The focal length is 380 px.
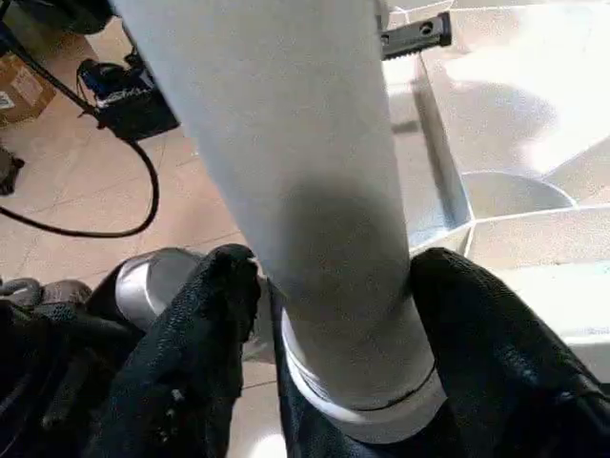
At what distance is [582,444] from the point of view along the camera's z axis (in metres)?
0.05

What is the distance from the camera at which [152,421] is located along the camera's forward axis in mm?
58

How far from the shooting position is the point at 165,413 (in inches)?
2.34

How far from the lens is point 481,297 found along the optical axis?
74 millimetres

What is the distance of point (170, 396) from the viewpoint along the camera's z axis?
61 millimetres

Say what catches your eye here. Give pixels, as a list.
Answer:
- black cable (96,234)
- leg (305,190)
